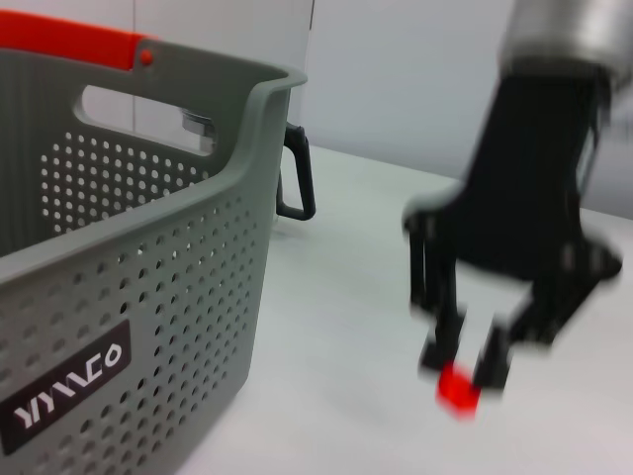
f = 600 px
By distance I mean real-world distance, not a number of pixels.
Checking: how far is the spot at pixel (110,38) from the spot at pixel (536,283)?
About 29.2 centimeters.
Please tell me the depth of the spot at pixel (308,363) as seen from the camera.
About 41.3 centimeters.
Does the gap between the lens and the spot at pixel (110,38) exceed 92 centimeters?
No.
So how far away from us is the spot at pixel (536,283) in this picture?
About 28.4 centimeters.
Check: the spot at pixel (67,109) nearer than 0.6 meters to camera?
Yes.
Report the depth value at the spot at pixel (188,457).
About 31.8 centimeters.
